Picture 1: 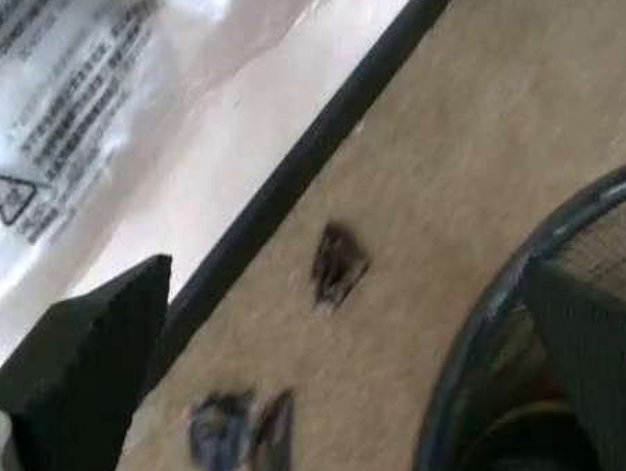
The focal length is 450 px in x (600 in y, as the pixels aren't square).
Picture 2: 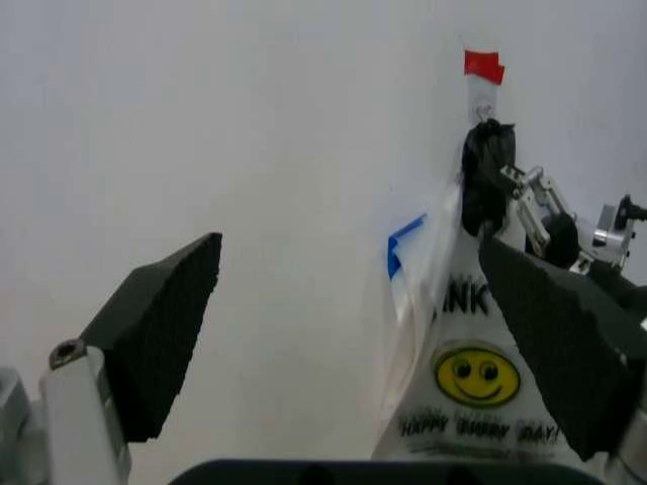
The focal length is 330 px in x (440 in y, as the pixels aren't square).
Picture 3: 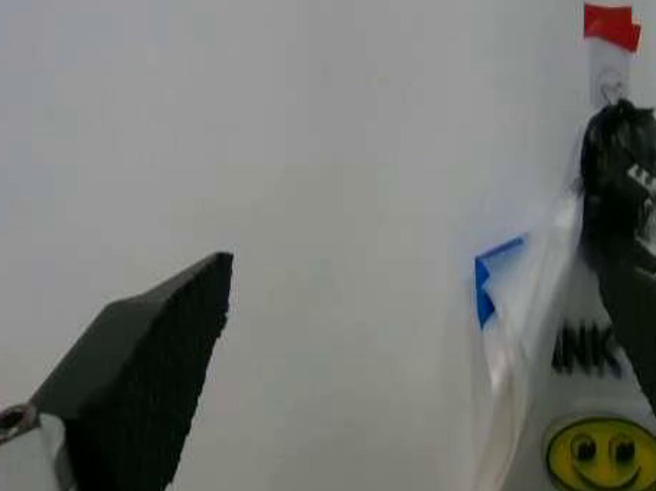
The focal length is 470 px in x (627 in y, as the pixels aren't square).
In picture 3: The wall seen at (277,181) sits 457 millimetres from the camera.
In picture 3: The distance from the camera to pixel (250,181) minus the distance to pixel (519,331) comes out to 84 millimetres.
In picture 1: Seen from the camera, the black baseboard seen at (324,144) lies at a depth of 443 millimetres.
